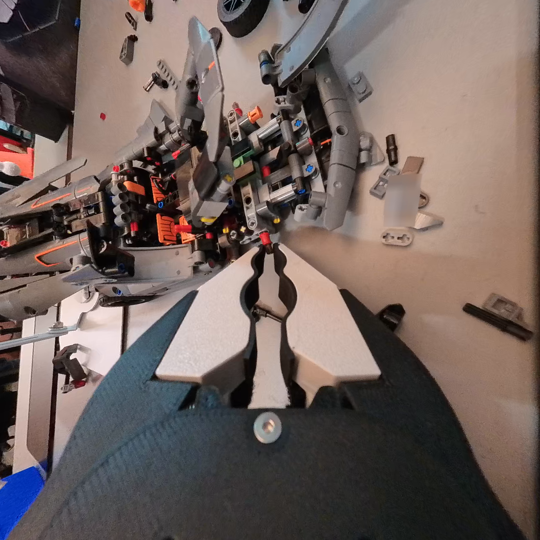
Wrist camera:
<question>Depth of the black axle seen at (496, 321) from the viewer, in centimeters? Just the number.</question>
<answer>10.1</answer>
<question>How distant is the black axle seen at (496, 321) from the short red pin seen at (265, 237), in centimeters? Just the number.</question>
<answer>12.1</answer>
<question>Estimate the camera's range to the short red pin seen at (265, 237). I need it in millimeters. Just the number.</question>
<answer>143</answer>
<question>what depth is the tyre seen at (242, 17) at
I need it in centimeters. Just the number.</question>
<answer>17.6</answer>
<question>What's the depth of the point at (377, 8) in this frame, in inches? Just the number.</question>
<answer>5.4</answer>
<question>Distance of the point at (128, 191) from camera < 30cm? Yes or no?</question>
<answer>yes</answer>
